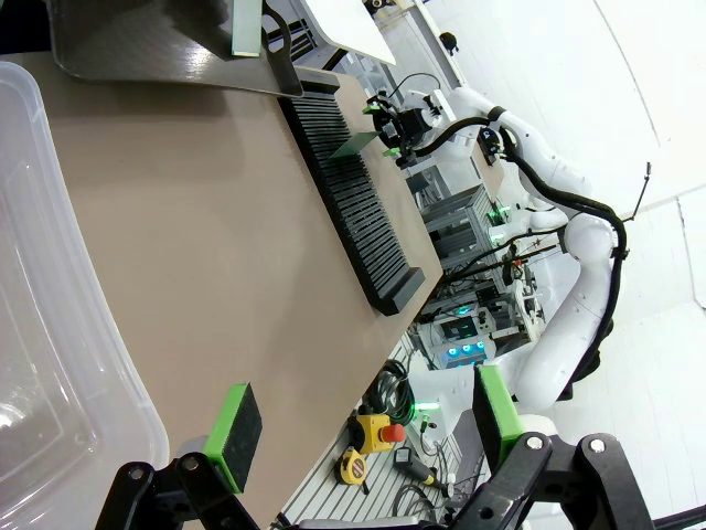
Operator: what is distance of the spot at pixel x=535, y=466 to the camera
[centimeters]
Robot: That's 8 centimeters.
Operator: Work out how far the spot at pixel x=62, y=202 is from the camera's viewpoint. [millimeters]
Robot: Depth: 220 millimeters.
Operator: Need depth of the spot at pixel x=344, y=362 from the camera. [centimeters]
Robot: Roughly 61 centimeters.
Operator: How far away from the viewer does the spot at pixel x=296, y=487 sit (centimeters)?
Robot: 45 centimeters.
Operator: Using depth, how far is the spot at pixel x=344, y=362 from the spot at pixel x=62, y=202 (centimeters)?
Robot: ~47 centimeters
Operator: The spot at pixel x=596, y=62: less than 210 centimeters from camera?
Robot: No.
